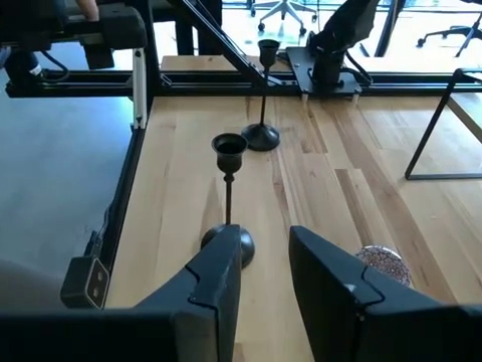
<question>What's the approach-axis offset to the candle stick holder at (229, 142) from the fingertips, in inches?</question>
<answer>7.8 in</answer>
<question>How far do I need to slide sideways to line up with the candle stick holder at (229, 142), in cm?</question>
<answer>2.0 cm to the left</answer>
